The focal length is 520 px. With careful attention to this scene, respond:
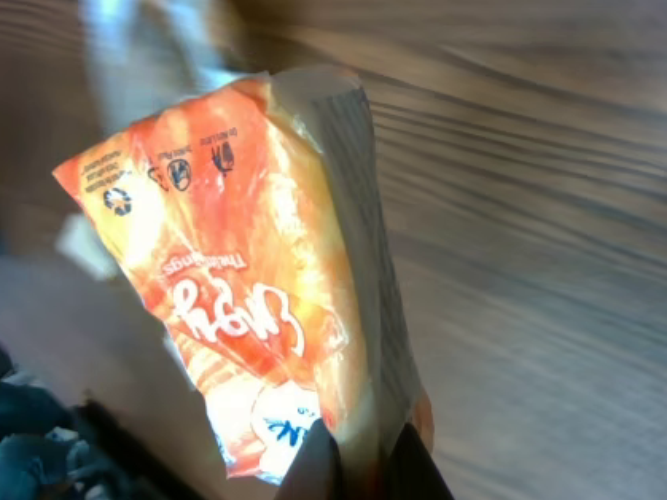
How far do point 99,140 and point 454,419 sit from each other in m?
0.284

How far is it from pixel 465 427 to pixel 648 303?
0.099 metres

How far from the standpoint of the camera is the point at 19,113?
0.421m

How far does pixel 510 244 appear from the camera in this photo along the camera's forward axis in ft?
0.588

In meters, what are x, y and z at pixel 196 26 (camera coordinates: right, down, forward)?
(-0.052, -0.087, 0.206)

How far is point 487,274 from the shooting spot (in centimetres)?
18.9

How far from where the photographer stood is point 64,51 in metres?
0.344

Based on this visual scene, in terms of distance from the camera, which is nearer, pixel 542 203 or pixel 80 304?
pixel 542 203

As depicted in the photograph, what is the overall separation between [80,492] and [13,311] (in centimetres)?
26.3

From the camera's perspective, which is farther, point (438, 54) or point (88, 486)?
point (88, 486)

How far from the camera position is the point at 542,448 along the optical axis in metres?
0.197

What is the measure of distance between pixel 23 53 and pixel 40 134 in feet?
0.188

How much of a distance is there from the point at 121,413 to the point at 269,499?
0.678ft

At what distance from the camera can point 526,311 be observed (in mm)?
183

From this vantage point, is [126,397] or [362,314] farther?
[126,397]

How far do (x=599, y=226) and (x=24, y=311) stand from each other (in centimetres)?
60.3

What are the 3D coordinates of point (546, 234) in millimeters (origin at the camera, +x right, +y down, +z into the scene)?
(72, -5, 169)

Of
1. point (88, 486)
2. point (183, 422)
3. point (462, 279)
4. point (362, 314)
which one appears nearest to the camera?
point (362, 314)

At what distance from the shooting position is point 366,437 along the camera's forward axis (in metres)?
0.082

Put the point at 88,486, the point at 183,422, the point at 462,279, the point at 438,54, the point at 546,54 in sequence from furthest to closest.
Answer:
the point at 88,486
the point at 183,422
the point at 462,279
the point at 438,54
the point at 546,54

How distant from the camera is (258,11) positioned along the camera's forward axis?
224mm

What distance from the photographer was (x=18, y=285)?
1.878 feet

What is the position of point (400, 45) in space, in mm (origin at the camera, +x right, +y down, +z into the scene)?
(24, -73, 184)
